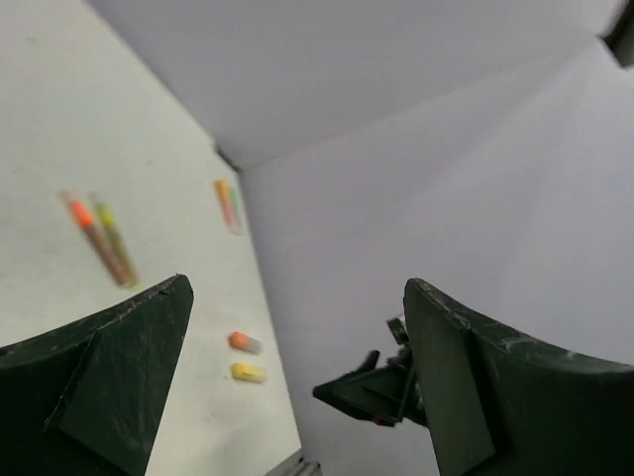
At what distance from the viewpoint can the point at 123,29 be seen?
0.623 m

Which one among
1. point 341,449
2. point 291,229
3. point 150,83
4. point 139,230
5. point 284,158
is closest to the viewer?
point 139,230

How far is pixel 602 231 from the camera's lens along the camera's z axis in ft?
2.607

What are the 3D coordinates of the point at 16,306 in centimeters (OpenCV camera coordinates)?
(-23.1, 5.1, 30.3)

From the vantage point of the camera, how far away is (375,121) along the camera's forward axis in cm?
102.0

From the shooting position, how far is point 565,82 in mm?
898

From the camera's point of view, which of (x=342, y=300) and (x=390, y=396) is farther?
(x=342, y=300)

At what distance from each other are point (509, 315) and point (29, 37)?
90.5 centimetres

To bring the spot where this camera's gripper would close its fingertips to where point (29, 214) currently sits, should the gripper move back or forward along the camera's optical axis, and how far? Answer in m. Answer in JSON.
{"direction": "forward", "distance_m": 0.196}

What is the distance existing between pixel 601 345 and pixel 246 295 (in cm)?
70.5

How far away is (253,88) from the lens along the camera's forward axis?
2.678ft

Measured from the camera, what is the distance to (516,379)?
6.7cm

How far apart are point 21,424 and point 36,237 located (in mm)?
343

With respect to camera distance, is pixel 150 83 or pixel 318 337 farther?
pixel 318 337

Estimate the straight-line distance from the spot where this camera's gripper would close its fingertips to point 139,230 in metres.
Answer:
0.416

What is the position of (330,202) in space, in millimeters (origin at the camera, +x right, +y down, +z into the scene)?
(52, -98, 988)

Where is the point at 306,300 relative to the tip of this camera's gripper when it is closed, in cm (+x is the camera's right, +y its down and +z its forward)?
(-0.2, 12.5, 78.2)

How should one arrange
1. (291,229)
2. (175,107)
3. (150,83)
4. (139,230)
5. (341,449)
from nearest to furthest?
(139,230) < (150,83) < (175,107) < (341,449) < (291,229)

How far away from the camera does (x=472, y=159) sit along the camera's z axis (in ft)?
3.017

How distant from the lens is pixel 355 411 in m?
0.516

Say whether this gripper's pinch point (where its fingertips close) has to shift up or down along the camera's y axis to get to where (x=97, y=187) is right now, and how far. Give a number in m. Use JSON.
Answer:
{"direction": "up", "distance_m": 0.080}

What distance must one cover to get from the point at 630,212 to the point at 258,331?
0.799m

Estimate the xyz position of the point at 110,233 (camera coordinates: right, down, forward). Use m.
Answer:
(-0.228, -0.009, 0.443)

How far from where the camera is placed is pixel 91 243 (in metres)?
0.409

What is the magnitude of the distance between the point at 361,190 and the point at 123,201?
2.007 feet

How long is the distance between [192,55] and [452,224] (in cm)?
64.6

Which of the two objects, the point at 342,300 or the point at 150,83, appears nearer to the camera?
the point at 150,83
